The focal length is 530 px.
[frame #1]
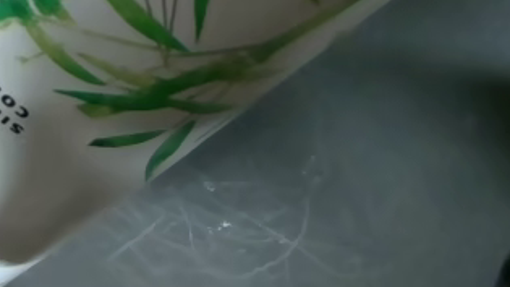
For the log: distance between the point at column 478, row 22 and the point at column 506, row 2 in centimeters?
0.5 centimetres
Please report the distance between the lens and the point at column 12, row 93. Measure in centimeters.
8.3 centimetres
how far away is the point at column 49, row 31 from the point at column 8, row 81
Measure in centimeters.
1.1 centimetres
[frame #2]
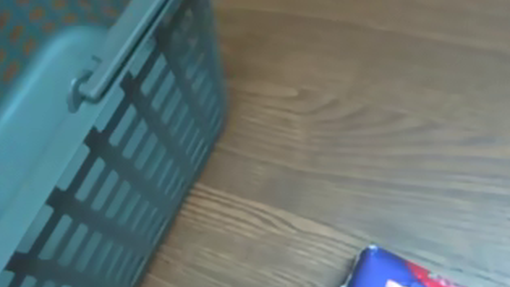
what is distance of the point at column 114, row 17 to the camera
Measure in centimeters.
52.5 centimetres
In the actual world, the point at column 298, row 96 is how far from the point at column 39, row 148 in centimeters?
26.5 centimetres
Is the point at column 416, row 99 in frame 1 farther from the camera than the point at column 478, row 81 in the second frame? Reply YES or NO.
NO
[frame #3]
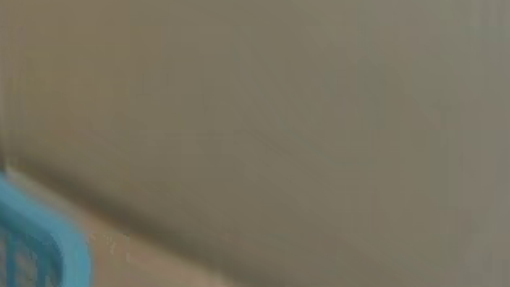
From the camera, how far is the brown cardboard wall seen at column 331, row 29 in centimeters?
53.1 centimetres
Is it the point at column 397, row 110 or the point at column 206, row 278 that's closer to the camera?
the point at column 397, row 110
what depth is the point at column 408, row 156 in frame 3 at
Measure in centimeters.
57.3 centimetres
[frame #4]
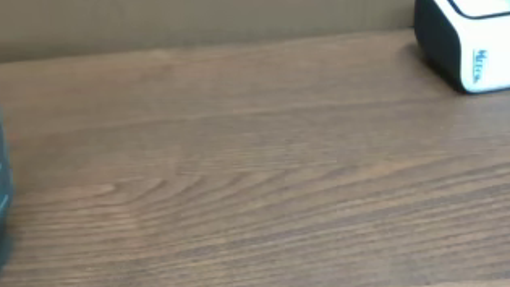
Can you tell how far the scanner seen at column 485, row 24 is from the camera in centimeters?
46.8 centimetres
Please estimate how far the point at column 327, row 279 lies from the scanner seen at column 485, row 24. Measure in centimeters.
28.8 centimetres
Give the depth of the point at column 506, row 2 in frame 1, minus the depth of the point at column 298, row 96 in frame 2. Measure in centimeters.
-45.2 centimetres
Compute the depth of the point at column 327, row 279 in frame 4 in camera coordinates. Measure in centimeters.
31.9 centimetres
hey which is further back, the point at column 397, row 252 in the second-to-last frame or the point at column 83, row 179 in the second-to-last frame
the point at column 83, row 179 in the second-to-last frame
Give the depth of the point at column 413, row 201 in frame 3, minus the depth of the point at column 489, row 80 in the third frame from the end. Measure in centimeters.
9.4 centimetres
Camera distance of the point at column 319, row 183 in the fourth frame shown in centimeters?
39.4 centimetres
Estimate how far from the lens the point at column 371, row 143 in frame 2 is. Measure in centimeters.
50.1 centimetres
